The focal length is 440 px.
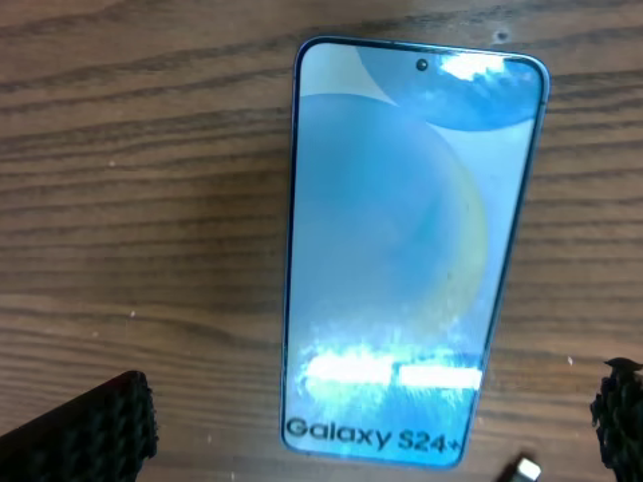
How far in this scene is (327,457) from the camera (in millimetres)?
190

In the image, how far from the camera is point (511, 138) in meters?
0.13

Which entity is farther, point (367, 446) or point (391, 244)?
point (367, 446)

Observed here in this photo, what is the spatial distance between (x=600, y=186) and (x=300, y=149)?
0.327 ft

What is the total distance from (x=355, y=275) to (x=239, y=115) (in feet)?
0.21

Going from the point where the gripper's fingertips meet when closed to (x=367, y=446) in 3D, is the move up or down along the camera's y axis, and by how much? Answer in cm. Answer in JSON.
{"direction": "down", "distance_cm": 4.9}

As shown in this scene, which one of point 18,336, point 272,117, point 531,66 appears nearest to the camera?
point 531,66

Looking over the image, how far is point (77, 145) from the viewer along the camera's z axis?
155 millimetres

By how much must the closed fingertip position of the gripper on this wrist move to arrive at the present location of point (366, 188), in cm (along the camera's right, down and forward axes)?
(0.6, -5.1, 4.4)

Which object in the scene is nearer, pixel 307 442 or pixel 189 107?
pixel 189 107

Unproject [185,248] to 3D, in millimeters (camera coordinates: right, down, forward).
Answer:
(-49, 3, 164)

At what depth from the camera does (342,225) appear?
14.4 centimetres

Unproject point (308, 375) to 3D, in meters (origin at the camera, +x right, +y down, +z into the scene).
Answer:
(-0.004, 0.051, 0.167)

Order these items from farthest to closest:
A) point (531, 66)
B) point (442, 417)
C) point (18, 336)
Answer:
point (18, 336), point (442, 417), point (531, 66)

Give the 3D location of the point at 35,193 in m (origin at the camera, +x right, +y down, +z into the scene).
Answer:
(-0.101, -0.017, 0.164)

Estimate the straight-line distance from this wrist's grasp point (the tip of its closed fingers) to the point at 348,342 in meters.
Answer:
0.06

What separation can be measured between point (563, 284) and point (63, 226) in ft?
0.60

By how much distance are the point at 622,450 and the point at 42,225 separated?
7.40 inches

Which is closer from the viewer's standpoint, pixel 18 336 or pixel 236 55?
pixel 236 55

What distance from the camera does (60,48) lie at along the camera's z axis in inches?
5.71

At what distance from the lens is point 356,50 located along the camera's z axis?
126mm

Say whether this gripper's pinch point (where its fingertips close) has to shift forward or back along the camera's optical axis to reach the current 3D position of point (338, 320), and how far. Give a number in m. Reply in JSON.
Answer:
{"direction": "forward", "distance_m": 0.062}

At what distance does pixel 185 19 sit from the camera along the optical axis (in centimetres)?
13.7

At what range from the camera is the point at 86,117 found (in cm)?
15.1

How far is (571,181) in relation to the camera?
13.7 centimetres

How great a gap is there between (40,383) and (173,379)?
0.06 m

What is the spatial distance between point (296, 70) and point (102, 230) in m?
0.09
